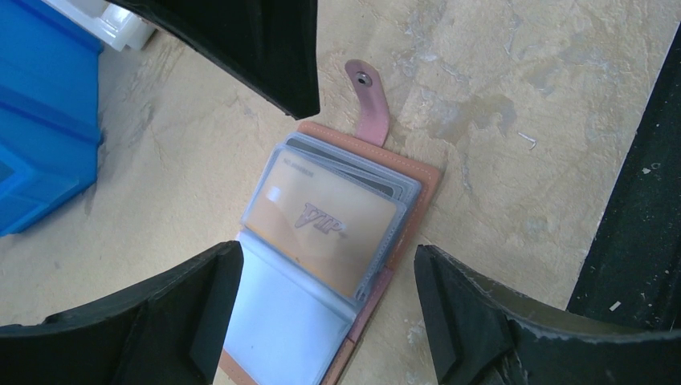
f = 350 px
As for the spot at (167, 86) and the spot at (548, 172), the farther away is the spot at (167, 86).
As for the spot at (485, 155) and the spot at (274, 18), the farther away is the spot at (485, 155).
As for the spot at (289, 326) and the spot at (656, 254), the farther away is the spot at (289, 326).
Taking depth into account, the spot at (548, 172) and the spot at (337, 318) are 12.9cm apart.
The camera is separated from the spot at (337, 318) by 18.1cm.
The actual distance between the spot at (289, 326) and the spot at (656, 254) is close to 17.4cm.
